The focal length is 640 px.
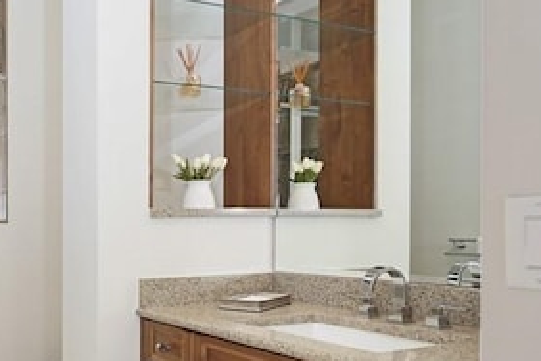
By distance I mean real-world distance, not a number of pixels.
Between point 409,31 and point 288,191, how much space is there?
68 cm

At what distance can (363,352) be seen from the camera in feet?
4.74

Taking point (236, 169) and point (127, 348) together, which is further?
point (236, 169)

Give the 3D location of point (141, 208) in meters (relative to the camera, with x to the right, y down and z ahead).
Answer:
(-0.43, 0.09, 2.12)

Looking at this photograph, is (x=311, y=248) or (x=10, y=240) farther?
(x=10, y=240)

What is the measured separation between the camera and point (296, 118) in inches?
99.3

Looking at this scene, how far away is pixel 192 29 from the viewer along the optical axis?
2536mm

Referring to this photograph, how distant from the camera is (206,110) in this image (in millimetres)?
2632

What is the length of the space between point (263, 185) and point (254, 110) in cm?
30

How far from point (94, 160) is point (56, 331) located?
1.47 meters

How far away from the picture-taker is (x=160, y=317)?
77.3 inches

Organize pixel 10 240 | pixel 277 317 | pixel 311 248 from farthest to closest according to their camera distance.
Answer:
1. pixel 10 240
2. pixel 311 248
3. pixel 277 317

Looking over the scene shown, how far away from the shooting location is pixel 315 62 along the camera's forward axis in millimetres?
2512

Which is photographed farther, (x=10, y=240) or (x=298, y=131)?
(x=10, y=240)

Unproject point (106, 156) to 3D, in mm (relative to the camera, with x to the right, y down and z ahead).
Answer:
(-534, -80, 2061)

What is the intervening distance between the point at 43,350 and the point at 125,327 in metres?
1.37

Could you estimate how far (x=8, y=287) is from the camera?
3091 mm

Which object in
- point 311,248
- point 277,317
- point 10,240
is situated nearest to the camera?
point 277,317

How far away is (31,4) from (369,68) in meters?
1.88

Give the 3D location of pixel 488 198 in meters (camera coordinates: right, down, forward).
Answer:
(0.27, 0.03, 0.91)

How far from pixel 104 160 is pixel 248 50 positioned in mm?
826

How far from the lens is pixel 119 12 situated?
213 centimetres

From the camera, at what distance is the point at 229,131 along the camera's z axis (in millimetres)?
2657
